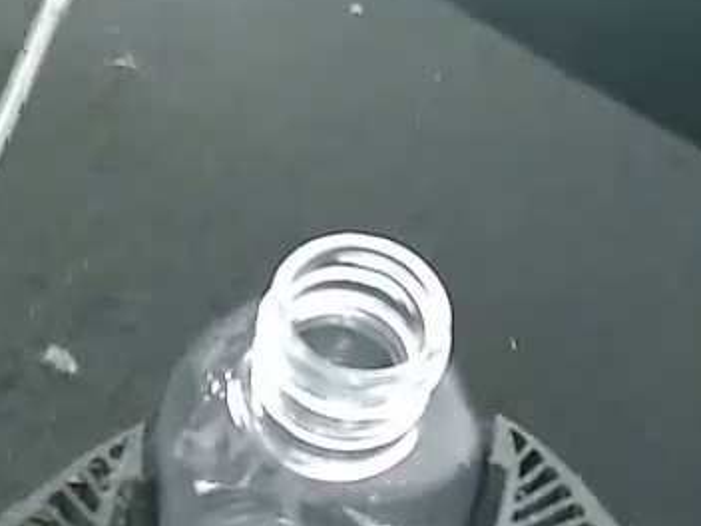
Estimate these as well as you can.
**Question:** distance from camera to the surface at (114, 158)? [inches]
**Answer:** Approx. 13.6 in

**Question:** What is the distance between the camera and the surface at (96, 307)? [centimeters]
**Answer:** Approx. 29.8 cm

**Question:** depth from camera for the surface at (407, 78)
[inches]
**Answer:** Approx. 16.8 in

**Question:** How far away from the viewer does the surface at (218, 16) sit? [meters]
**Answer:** Approx. 0.429 m

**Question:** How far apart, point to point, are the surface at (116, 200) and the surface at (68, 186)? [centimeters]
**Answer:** Approx. 1.9 cm

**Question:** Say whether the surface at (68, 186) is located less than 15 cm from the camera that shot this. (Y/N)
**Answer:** N

